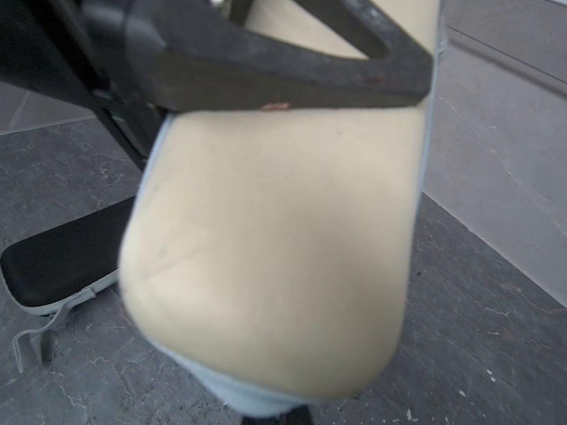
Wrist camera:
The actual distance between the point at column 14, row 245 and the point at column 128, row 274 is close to 0.300 m.
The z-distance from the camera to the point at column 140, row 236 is 0.051 m.
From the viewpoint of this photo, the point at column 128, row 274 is 0.050 m away.
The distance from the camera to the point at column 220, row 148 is 0.060 m.
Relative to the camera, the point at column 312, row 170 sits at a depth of 0.065 m.
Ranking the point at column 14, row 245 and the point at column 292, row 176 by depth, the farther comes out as the point at column 14, row 245.
